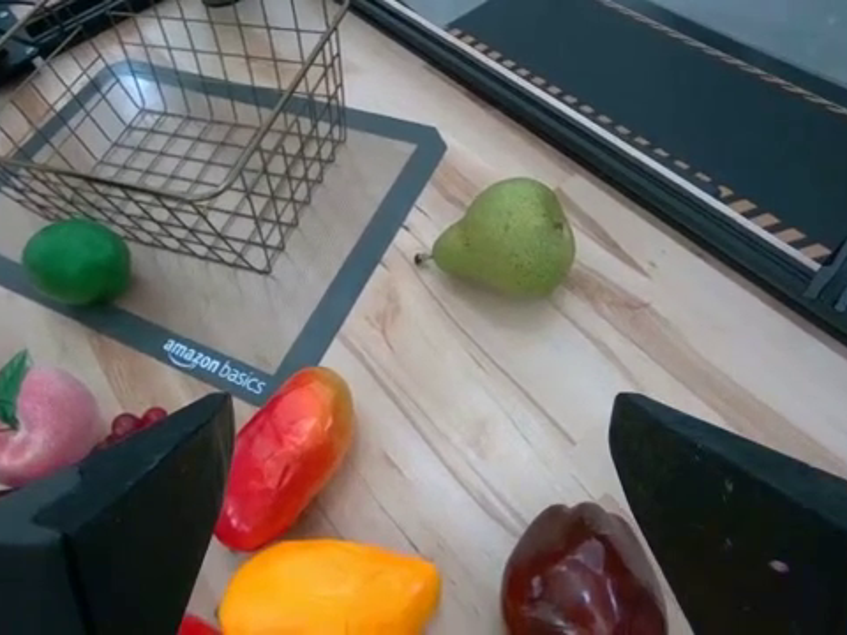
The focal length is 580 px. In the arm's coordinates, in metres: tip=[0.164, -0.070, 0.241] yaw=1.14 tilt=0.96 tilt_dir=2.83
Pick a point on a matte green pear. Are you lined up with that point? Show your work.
Matte green pear: at (509, 247)
Where the gripper would land if lowered vertically: (467, 609)
Gap right in the image ≈ 0.046 m
Gap up in the image ≈ 0.199 m
Image right, in the arm's axes = (cos(yaw), sin(yaw)) = (cos(1.14), sin(1.14)) = (0.418, 0.909)
Image up, in the arm's axes = (-sin(yaw), cos(yaw)) = (-0.909, 0.418)
Move = gap right × image right + gap up × image up = 0.046 × (0.418, 0.909) + 0.199 × (-0.909, 0.418) = (-0.162, 0.125) m
Target = tip + move = (0.164, -0.070) + (-0.162, 0.125) = (0.002, 0.055) m
Length of the move = √((-0.162)² + 0.125²) = 0.205 m
Lined up (within 0.02 m)? 0.205 ≥ 0.02, so no
